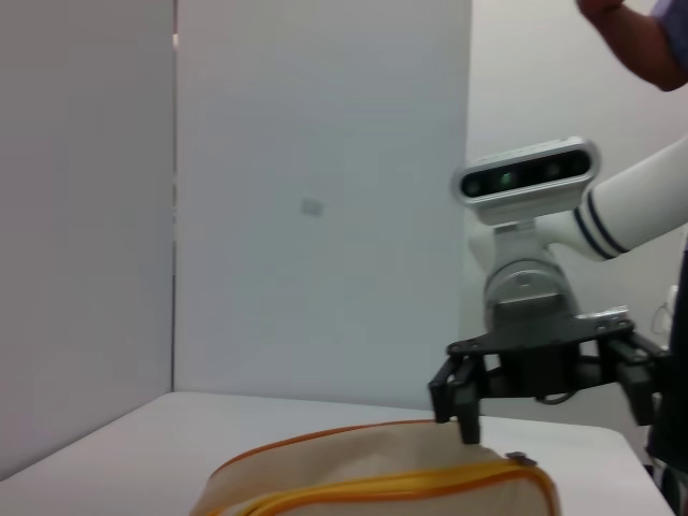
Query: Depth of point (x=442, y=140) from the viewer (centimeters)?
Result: Around 85.1 cm.
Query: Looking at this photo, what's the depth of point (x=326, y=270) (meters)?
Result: Depth: 0.888 m.
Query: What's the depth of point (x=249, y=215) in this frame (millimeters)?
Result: Looks like 900 mm.
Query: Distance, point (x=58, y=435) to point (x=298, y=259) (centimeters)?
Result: About 36.2 cm apart.
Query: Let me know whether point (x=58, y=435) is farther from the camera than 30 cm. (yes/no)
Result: yes
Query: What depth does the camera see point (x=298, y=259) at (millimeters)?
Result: It's about 894 mm away.
